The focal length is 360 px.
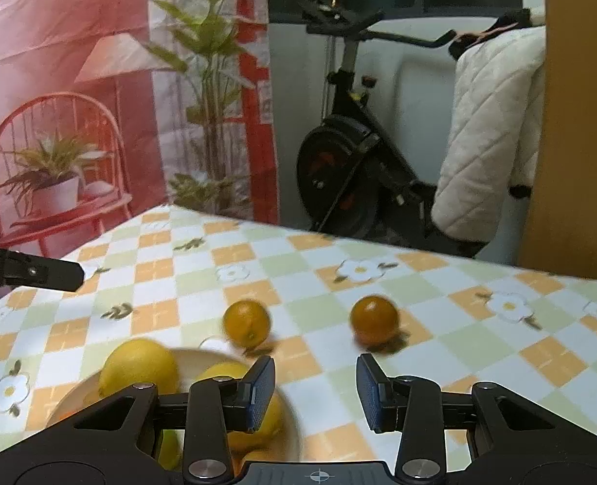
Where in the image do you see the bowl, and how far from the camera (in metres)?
(294,429), 0.204 metres

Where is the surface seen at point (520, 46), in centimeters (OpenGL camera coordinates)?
(43.8, 41.3, -56.0)

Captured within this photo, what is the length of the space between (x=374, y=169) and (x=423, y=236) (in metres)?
0.301

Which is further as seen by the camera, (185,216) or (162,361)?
(185,216)

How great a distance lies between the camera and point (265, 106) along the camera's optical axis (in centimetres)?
114.5

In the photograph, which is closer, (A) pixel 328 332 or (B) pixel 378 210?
(A) pixel 328 332

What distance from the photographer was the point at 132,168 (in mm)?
968

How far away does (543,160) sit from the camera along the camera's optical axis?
18.81 inches

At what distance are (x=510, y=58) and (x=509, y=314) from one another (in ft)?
1.824

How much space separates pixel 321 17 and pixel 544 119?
915 millimetres

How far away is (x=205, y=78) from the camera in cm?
99.8

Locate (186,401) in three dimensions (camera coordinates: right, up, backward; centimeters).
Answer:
(-3.1, -4.3, -8.9)

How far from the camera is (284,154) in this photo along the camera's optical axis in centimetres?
160.1

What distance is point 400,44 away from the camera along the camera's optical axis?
1261 mm

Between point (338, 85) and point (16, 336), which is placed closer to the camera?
point (16, 336)

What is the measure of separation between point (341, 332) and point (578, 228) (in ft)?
1.434

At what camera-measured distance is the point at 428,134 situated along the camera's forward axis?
4.301 ft

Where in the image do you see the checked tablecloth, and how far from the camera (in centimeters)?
(478, 356), 28.3 centimeters

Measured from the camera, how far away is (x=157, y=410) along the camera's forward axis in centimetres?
8.5
